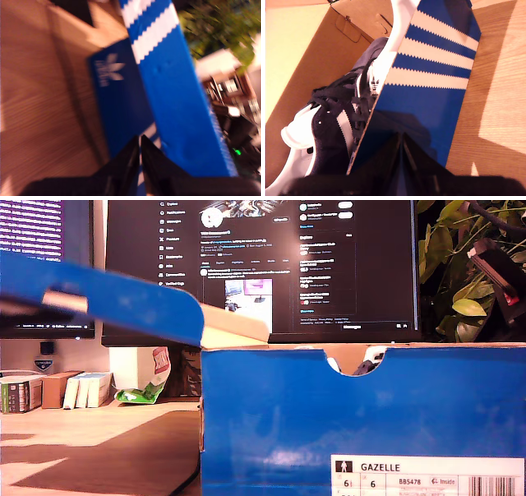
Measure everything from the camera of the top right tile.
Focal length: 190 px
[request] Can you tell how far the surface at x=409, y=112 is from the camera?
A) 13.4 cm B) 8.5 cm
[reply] A)
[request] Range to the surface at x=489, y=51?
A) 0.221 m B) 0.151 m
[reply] A)
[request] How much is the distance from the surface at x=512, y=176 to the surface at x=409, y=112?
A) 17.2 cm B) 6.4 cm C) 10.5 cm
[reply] C)
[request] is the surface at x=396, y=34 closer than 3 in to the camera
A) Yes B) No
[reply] B)
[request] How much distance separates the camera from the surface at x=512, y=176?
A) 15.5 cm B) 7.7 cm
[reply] A)
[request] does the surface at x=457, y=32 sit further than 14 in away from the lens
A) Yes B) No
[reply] B)
